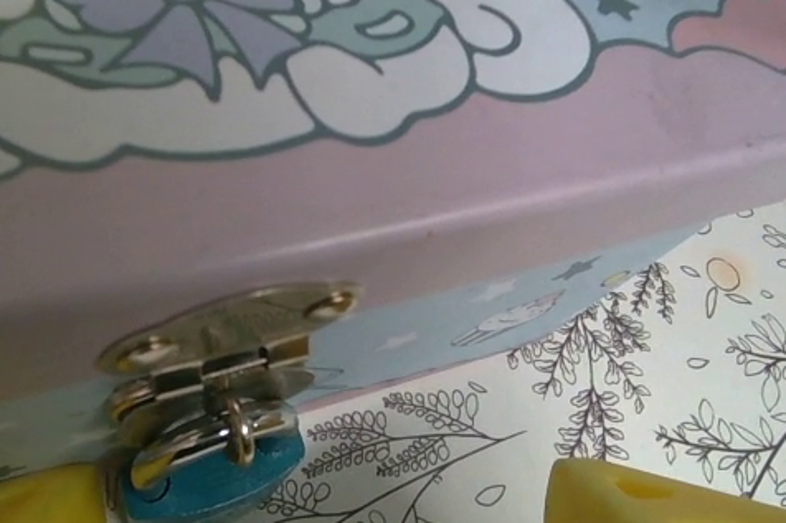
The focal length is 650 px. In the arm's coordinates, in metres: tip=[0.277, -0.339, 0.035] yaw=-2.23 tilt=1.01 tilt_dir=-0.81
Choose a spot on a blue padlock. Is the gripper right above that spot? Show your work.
Blue padlock: at (212, 477)
Going straight down, the gripper lands at: (300, 511)
Offset right in the image ≈ -0.017 m
Offset up in the image ≈ 0.001 m
Image right, in the arm's axes = (cos(yaw), sin(yaw)) = (cos(-2.23), sin(-2.23)) = (-0.612, -0.790)
Image up, in the arm's axes = (-sin(yaw), cos(yaw)) = (0.790, -0.612)
Move = offset right × image right + offset up × image up = -0.017 × (-0.612, -0.790) + 0.001 × (0.790, -0.612) = (0.011, 0.013) m
Goal = tip + move = (0.277, -0.339) + (0.011, 0.013) = (0.288, -0.326) m
Length of the move = √(0.011² + 0.013²) = 0.017 m
Lined up (within 0.02 m)? 0.017 < 0.02, so yes
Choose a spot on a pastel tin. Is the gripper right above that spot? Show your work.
Pastel tin: at (276, 75)
Going straight down, the gripper lands at: (300, 511)
Offset right in the image ≈ -0.017 m
Offset up in the image ≈ 0.026 m
Image right, in the arm's axes = (cos(yaw), sin(yaw)) = (cos(-2.23), sin(-2.23)) = (-0.612, -0.790)
Image up, in the arm's axes = (-sin(yaw), cos(yaw)) = (0.790, -0.612)
Move = offset right × image right + offset up × image up = -0.017 × (-0.612, -0.790) + 0.026 × (0.790, -0.612) = (0.031, -0.002) m
Goal = tip + move = (0.277, -0.339) + (0.031, -0.002) = (0.308, -0.341) m
Length of the move = √(0.031² + (-0.002)²) = 0.031 m
Lined up (within 0.02 m)? 0.031 ≥ 0.02, so no
